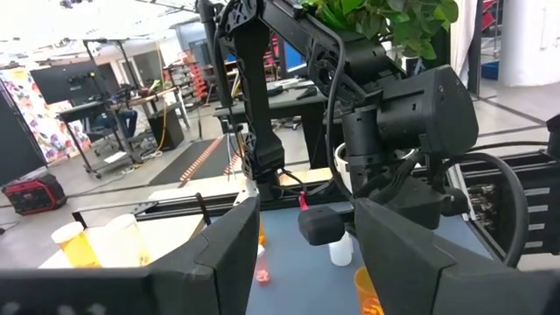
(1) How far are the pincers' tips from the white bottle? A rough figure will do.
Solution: 35 centimetres
